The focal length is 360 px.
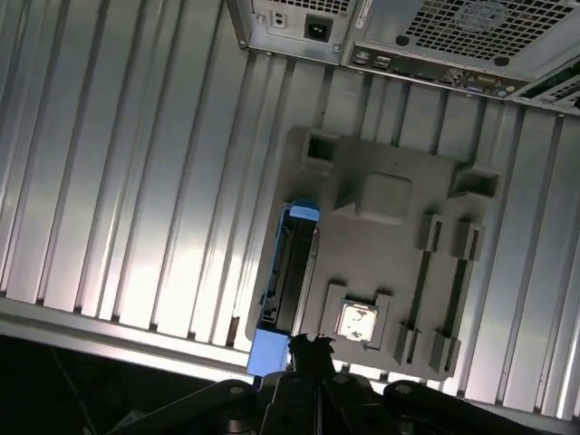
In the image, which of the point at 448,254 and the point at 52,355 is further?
the point at 52,355

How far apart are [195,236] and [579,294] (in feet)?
1.291

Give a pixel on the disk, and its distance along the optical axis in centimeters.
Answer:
(293,271), 20.6 centimeters

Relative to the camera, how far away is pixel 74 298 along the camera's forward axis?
36.0 centimetres

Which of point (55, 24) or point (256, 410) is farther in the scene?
point (55, 24)

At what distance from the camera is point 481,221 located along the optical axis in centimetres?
35.2

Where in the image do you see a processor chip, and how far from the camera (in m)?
(356,322), 0.341 m

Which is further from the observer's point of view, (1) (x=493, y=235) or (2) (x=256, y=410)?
(1) (x=493, y=235)

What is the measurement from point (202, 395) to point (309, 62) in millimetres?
337

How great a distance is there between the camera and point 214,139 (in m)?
0.361

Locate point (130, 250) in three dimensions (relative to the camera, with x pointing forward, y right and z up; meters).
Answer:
(0.362, -0.162, -0.029)

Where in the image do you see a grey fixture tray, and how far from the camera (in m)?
(381, 264), 0.352 m

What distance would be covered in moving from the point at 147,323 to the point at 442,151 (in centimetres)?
34.6

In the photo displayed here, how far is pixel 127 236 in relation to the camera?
0.361 m

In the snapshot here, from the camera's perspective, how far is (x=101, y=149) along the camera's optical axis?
0.361m

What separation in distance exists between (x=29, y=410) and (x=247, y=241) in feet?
4.246

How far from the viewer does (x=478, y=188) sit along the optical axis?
33.5cm

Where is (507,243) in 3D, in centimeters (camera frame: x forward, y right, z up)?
(36.0, 22.0, -2.2)

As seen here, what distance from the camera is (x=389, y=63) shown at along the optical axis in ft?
1.076

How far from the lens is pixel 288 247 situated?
20.7 cm
